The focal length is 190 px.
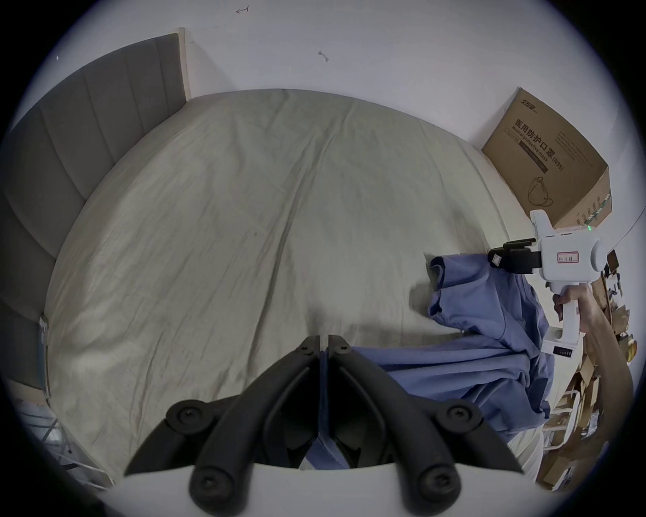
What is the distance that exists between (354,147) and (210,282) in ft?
1.204

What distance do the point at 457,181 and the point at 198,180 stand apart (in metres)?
0.576

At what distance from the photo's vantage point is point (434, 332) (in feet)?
0.654

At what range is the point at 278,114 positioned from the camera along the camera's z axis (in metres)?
0.402

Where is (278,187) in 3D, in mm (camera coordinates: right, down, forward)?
(-66, -105, 264)

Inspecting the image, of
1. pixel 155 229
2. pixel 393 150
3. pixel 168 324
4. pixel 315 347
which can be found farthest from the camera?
pixel 393 150

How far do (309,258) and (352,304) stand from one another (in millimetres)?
72

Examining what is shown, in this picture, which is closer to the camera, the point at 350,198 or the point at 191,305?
the point at 191,305

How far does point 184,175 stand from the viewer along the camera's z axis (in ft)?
0.840

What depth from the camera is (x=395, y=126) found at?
1.602ft

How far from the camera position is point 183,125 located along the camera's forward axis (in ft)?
1.175

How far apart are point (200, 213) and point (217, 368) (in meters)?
0.197

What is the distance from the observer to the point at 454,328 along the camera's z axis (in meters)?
0.205

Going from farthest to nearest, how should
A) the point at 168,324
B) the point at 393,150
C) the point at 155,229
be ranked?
the point at 393,150
the point at 155,229
the point at 168,324

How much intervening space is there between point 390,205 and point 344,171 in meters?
0.099

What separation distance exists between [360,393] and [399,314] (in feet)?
0.530

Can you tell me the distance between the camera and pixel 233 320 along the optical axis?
17.3 cm

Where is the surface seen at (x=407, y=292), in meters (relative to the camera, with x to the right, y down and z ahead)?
(0.103, 0.040, 0.219)

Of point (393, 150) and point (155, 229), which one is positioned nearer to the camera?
point (155, 229)

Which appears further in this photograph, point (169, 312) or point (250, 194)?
point (250, 194)

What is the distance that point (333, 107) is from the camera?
1.576 ft

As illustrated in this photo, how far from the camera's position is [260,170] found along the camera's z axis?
279mm

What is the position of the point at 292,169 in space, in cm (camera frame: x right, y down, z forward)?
(-5.0, -14.8, 29.0)
